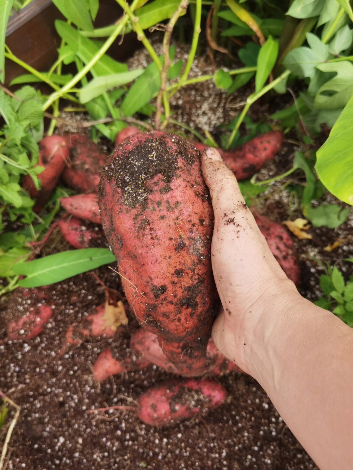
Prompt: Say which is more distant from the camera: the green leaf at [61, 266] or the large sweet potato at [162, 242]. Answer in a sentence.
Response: Between the large sweet potato at [162, 242] and the green leaf at [61, 266], the one that lies farther from the camera is the green leaf.

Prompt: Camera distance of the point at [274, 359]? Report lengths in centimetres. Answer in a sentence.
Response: The estimated depth of the point at [274, 359] from the camera is 27.1 cm.

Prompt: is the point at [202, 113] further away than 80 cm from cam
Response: nope

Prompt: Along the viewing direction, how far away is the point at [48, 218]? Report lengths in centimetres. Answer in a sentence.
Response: By my estimate, the point at [48, 218] is 44.9 cm from the camera.

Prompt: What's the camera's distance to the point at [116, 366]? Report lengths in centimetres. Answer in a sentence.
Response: Relative to the camera, the point at [116, 366] sits at a depth of 40.4 cm.

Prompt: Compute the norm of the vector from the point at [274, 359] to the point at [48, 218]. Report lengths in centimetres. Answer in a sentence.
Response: Measured in 3D, the distance from the point at [274, 359] to the point at [48, 218] is 29.9 cm.

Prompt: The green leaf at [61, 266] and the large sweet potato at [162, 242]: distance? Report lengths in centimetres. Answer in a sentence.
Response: The green leaf at [61, 266] and the large sweet potato at [162, 242] are 13.0 cm apart.

